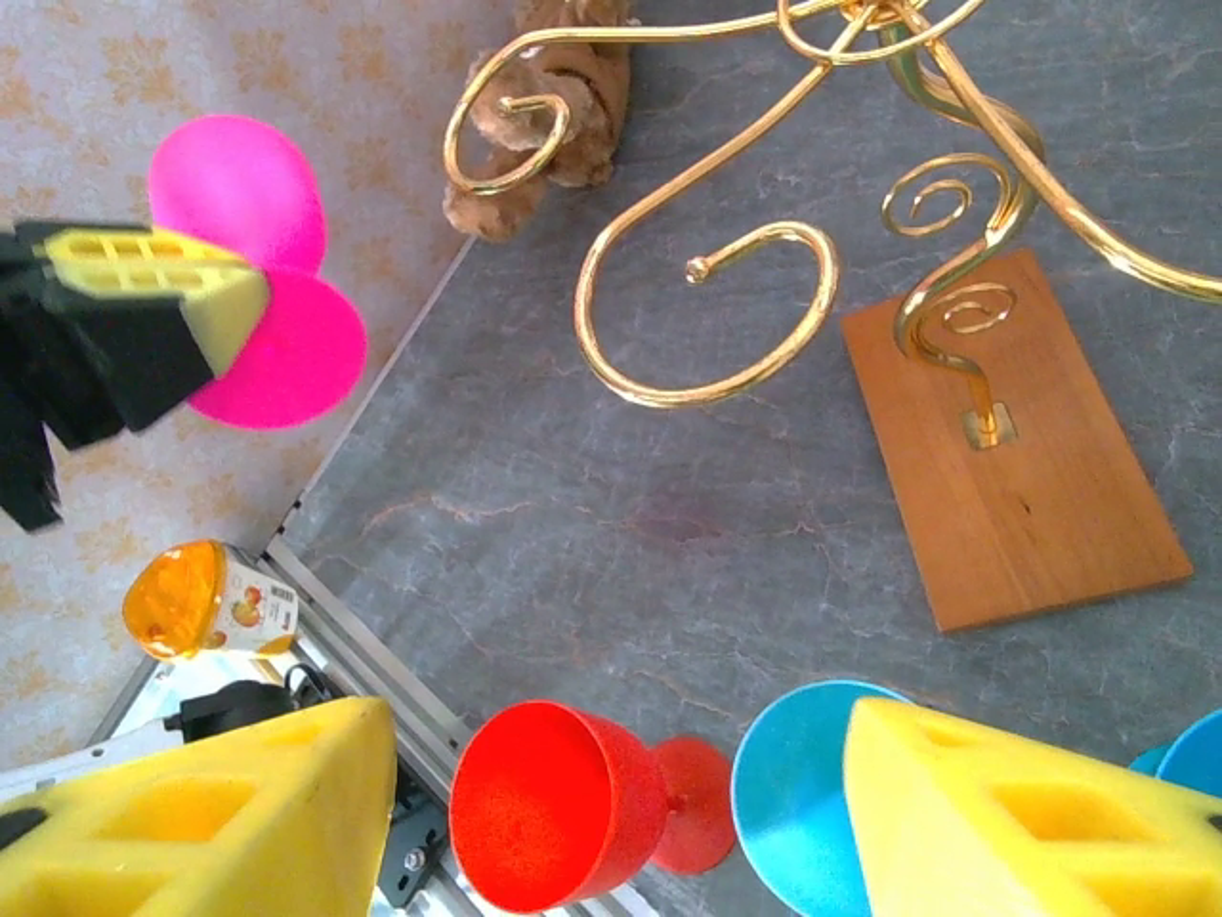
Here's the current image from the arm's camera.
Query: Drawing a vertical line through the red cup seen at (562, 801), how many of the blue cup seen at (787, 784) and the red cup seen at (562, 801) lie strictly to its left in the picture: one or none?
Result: none
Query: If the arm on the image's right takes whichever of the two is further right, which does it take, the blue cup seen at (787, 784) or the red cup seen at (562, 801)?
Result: the blue cup
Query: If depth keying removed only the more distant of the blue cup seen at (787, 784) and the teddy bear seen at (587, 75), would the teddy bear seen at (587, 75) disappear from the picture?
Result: yes
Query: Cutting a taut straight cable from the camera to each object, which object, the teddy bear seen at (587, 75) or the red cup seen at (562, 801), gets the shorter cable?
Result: the red cup
